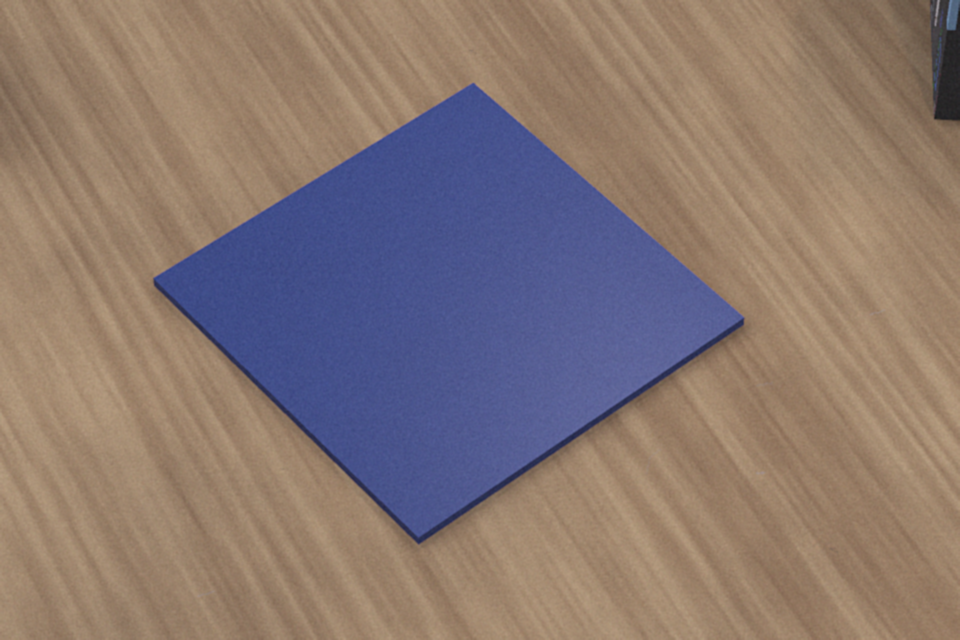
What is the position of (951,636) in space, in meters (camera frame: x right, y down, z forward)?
(0.110, 0.074, 0.808)

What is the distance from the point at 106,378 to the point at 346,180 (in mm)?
86

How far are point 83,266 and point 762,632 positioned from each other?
0.202 meters

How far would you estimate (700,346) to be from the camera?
2.822ft

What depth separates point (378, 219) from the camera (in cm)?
88.7

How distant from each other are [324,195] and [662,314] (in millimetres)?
95

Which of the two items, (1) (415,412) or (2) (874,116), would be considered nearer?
(1) (415,412)

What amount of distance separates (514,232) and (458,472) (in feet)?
0.256

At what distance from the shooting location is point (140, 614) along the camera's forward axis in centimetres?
81.2

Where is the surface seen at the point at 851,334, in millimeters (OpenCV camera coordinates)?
(93, 4, 867)

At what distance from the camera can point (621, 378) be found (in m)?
0.854

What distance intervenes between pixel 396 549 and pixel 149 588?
5.9 centimetres

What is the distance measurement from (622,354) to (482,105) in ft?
0.300

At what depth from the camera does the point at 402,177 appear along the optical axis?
0.896m

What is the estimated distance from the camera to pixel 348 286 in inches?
34.35

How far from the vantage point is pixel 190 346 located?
0.864 metres

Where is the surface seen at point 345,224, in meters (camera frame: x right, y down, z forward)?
(-0.034, -0.024, 0.886)

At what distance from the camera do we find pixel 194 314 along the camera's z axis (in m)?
0.867

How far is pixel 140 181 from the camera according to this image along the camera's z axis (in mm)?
899
